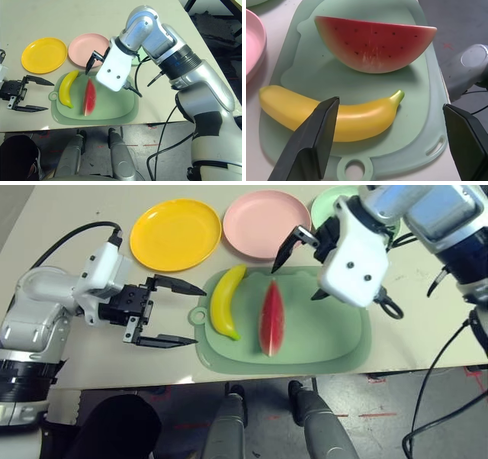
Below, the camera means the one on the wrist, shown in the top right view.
Can you tell me which is farther away, the point at (392, 120) or the point at (435, 19)?
Answer: point at (435, 19)
depth check: the point at (425, 168) vs the point at (311, 129), which is farther
Answer: point at (425, 168)
Please estimate how far the point at (485, 120) lies from the point at (425, 168). Measure in millimeters. Just the number.
Answer: 1013
In this picture, how far from the camera is the point at (485, 120)? Measure in millimeters. Just the number.
Answer: 984
How far off is the point at (425, 148) from whoever took this picture? Measure in millimeters. Just the number.
Answer: 183
In the actual world, the point at (435, 19) is how far from the point at (425, 148)? Measure in millimeters. Just the number.
Answer: 1485
